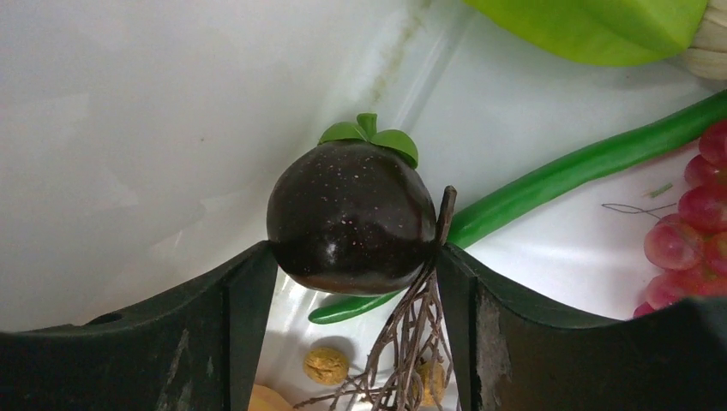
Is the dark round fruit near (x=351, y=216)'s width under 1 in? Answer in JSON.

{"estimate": false}

